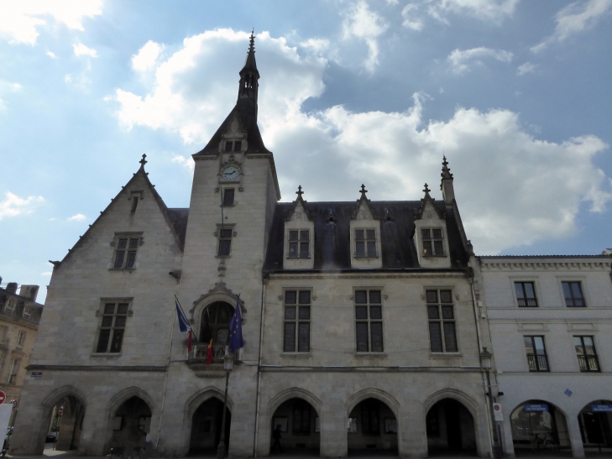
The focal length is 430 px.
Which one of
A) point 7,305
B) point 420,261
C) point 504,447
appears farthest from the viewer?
point 7,305

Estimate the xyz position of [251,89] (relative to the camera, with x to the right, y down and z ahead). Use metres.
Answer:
(-4.62, -11.87, 36.56)

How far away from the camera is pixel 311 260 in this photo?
26985 mm

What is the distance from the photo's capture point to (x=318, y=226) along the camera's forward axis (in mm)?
30251

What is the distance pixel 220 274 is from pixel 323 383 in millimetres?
8868

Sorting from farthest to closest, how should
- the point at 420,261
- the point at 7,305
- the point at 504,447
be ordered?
the point at 7,305 > the point at 420,261 > the point at 504,447

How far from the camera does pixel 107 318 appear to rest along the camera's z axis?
2661cm

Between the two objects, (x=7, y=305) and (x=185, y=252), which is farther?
(x=7, y=305)

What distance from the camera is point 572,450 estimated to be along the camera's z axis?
74.5ft

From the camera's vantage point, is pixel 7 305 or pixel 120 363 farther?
pixel 7 305

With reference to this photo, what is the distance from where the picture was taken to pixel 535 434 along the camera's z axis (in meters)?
27.4

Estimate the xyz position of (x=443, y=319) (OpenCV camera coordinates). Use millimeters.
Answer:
(7995, 5217, 25087)

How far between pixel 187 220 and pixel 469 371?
20049 millimetres

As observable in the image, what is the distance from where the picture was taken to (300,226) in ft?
91.8

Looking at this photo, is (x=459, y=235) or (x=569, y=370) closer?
(x=569, y=370)

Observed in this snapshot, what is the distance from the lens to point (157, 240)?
92.0 feet

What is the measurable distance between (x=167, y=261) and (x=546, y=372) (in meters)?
23.1

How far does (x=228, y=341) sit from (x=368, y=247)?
10.2 m

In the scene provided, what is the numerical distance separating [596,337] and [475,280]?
720 centimetres

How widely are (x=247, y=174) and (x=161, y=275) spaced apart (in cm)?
868

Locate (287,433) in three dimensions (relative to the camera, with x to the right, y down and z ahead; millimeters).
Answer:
(-1119, 12336, 26108)

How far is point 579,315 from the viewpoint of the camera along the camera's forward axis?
24.9 meters

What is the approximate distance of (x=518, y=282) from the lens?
25904 millimetres
